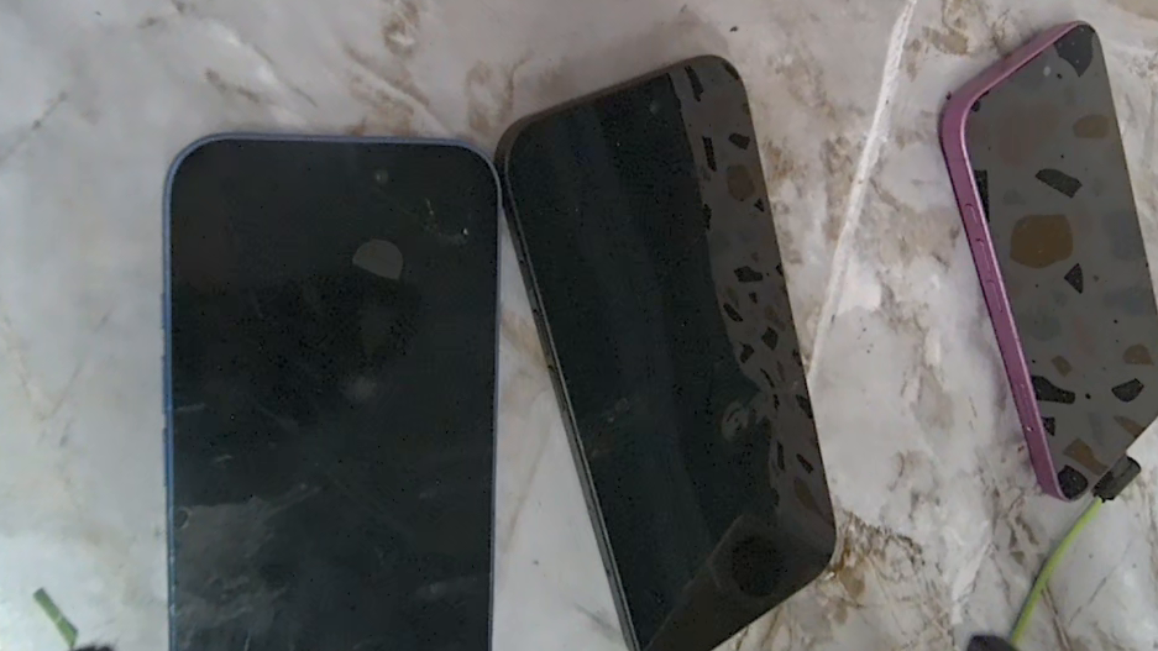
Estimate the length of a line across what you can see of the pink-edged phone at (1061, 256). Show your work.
Real span ≈ 14.9 cm
Edge pixels: (1011, 56), (1115, 471)
Span in pixels = √((1115 − 1011)² + (471 − 56)²) = 428 px
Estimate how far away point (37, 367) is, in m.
0.162
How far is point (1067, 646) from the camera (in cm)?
30.5
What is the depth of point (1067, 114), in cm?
26.9
